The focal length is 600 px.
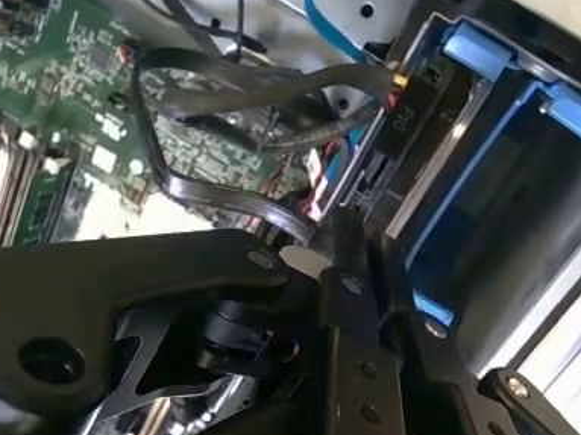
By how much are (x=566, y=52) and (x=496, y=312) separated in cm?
9.2

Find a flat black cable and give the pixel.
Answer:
[220, 81]

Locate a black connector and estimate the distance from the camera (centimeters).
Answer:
(378,140), 17.6 centimeters

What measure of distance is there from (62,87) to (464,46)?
275mm

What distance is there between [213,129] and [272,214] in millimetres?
187

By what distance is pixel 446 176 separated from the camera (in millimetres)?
192

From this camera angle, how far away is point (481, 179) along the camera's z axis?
1.020ft

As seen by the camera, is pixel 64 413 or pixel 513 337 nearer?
pixel 64 413

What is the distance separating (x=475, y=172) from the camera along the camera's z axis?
0.312 m

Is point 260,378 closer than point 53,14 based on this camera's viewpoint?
Yes

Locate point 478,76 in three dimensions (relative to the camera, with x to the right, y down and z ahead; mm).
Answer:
(52, -39, 166)

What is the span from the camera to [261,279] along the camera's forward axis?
0.350 feet

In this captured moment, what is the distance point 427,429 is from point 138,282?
52 millimetres

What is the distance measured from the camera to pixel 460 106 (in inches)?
6.69

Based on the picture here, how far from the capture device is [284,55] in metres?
0.322

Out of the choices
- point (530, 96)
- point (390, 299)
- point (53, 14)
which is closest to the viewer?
point (390, 299)

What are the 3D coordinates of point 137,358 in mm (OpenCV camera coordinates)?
(-24, 22, 95)

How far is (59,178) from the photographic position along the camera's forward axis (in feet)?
1.215

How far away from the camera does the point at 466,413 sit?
0.295 feet
